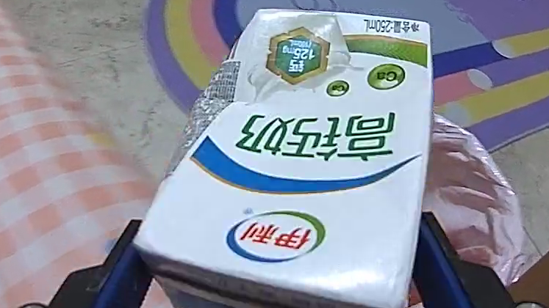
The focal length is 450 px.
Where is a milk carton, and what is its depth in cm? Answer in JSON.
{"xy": [283, 221], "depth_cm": 10.2}
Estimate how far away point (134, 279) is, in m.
0.10
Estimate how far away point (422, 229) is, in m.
0.11
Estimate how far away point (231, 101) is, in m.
0.14
